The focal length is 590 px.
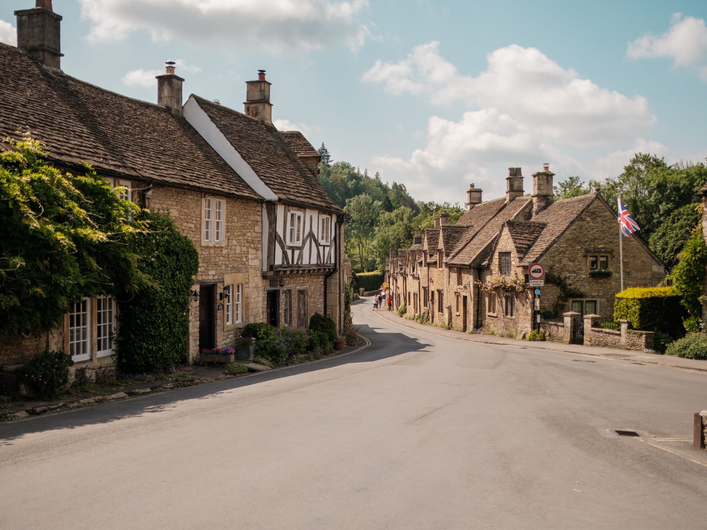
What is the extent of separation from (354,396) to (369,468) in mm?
5480

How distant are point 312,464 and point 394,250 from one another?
67.5m

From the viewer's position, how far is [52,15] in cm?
1827

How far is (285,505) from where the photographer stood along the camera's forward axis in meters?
6.39

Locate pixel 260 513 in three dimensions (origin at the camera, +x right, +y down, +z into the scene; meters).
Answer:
(-0.97, 2.58, 6.15)

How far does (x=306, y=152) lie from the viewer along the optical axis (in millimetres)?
29315

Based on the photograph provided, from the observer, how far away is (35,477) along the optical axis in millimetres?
7001

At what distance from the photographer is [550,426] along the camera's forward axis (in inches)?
420

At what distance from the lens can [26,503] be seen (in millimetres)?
6217

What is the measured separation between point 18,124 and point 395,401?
35.9 feet

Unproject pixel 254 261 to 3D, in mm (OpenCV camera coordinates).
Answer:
(-3643, -115, 21797)

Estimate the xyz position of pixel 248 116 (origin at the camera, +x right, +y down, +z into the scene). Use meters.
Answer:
(-4.96, -6.99, 27.84)

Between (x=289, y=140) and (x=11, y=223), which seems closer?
(x=11, y=223)

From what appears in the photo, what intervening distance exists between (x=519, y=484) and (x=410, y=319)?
48324mm

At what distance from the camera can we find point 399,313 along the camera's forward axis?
203 feet

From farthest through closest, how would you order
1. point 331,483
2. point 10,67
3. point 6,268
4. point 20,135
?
point 10,67
point 20,135
point 6,268
point 331,483

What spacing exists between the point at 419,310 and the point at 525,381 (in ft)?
123

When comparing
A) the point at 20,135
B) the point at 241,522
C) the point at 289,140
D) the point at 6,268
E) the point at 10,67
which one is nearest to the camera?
the point at 241,522

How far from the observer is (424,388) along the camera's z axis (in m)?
14.8

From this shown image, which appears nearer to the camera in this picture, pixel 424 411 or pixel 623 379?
pixel 424 411

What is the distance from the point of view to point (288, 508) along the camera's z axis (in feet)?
20.6

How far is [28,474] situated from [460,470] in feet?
17.6

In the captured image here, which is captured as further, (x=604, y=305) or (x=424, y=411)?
(x=604, y=305)
